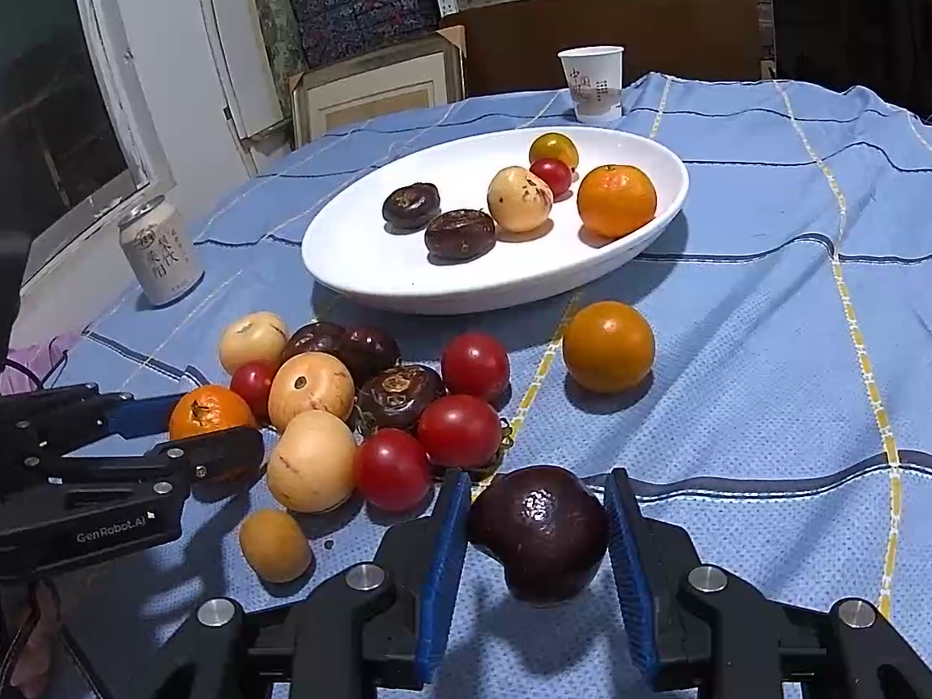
For the orange at pixel x=610, y=338 to be deleted by the crop, which half of the frame should be trimmed off, left or right?
Answer: Right.
Suppose a robot drags the small brown-yellow fruit at pixel x=273, y=542 a little to the left. Relative to the image, is that toward the centre or away from the centre?
Answer: Away from the centre.
Going from the bottom of the image toward the top, which do you get to later: the orange at pixel x=610, y=338 or the small brown-yellow fruit at pixel x=273, y=542?
Answer: The orange.
Rotating the image by a half turn, which half holds the small brown-yellow fruit at pixel x=273, y=542, right or left?
Answer: Right.
